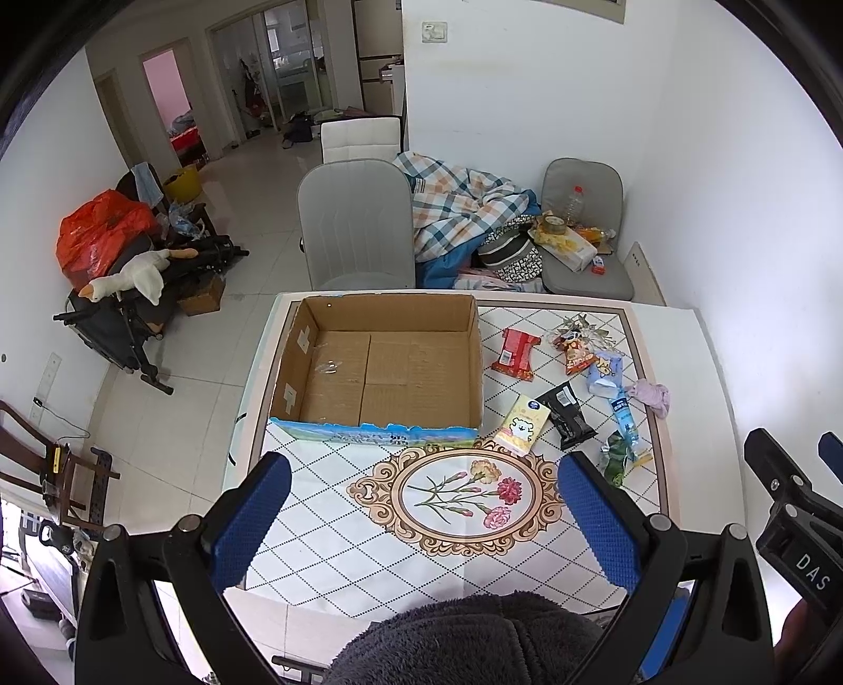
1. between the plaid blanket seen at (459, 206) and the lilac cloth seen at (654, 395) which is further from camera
plaid blanket
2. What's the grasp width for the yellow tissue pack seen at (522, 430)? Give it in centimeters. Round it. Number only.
7
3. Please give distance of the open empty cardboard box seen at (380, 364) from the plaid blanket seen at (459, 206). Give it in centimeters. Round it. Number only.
69
